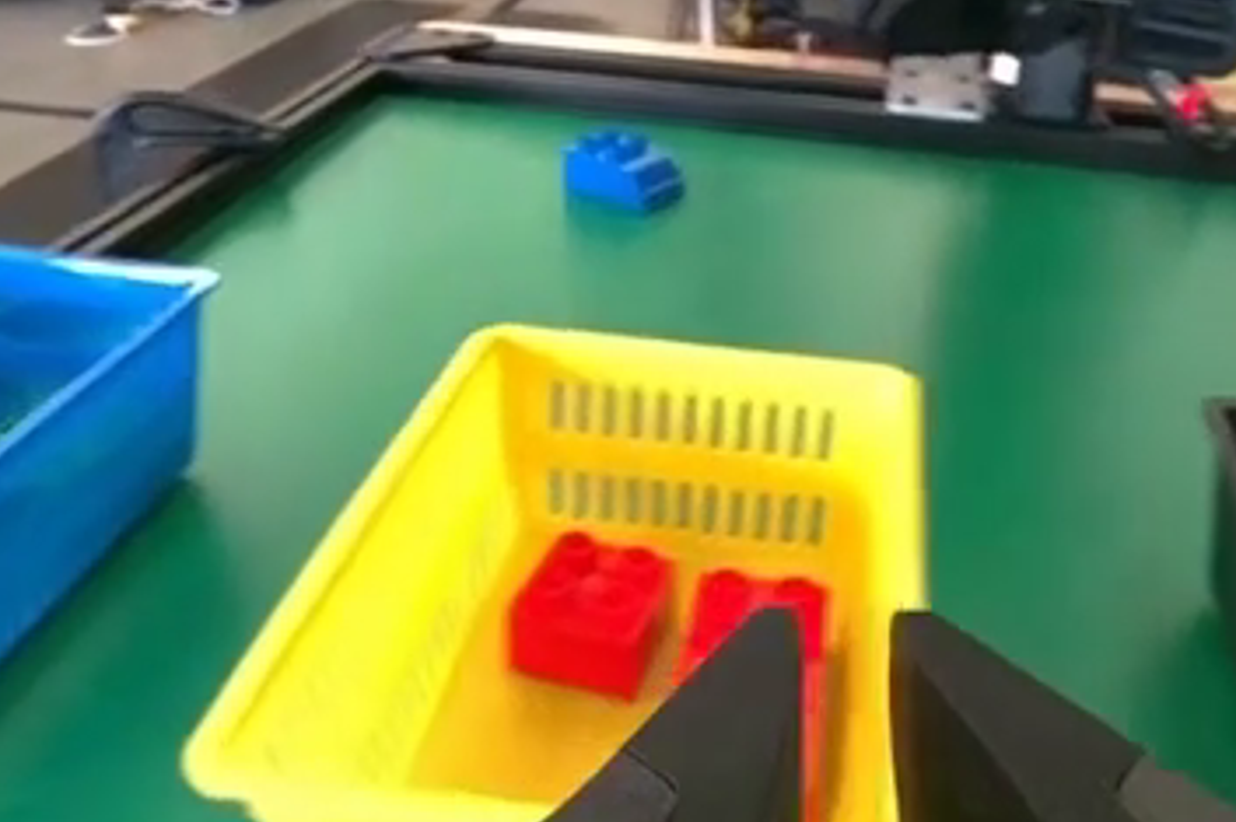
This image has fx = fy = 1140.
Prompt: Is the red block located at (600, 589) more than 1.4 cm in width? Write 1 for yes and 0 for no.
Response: 1

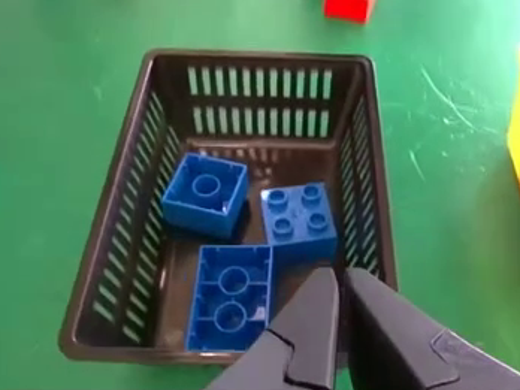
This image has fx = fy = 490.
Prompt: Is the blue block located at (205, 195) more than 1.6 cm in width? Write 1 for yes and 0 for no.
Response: 1

